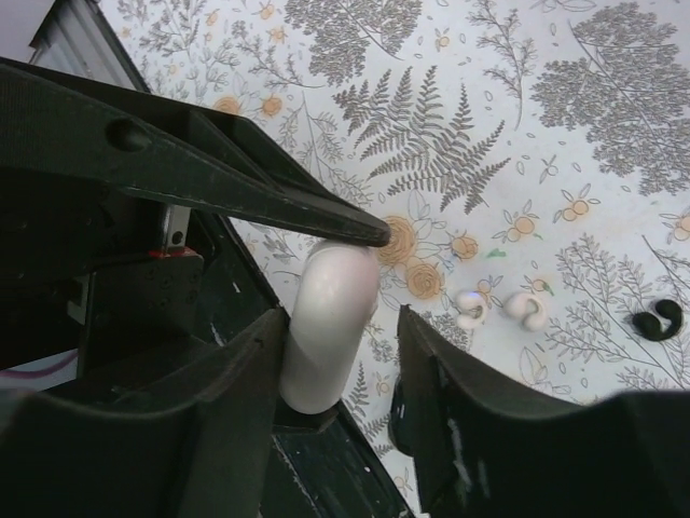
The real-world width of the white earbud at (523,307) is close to 1.9 cm.
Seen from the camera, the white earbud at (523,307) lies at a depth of 29.2 cm.
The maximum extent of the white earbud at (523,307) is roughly 2.8 cm.
